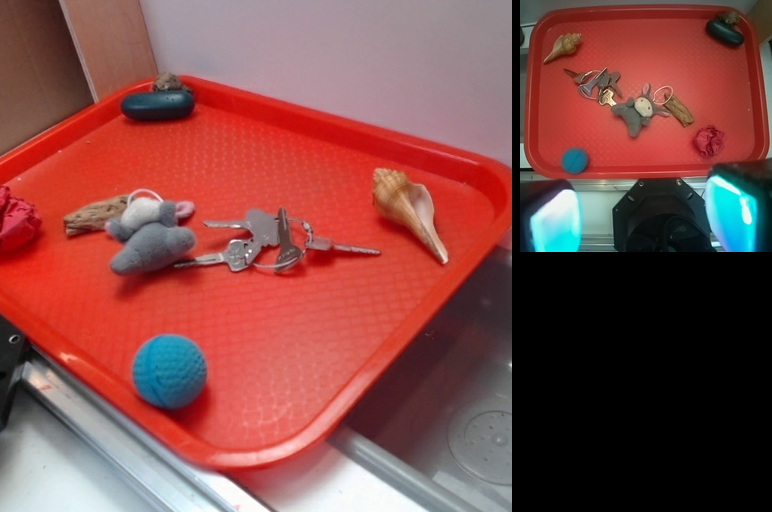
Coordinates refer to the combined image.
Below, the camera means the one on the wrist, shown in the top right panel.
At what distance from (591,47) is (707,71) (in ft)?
0.716

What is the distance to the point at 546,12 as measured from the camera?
311mm

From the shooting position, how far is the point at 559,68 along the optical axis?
31.2 centimetres

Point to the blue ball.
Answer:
(574, 160)

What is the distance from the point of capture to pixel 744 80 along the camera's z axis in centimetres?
31.4

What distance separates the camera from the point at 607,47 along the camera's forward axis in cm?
31.6

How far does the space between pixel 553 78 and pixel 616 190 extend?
0.765ft

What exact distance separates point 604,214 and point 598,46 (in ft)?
0.989

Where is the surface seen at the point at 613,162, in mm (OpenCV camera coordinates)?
(-57, 62, 299)

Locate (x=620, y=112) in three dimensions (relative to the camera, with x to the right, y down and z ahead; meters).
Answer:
(-0.041, -0.022, 0.286)

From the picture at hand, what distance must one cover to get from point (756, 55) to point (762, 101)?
86 mm

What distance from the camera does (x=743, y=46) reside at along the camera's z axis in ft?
1.053

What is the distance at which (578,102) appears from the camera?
30.7cm

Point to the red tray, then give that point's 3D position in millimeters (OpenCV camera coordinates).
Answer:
(695, 62), at (91, -116, 316)

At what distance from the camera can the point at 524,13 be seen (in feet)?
1.000

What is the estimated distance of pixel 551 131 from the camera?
303 mm
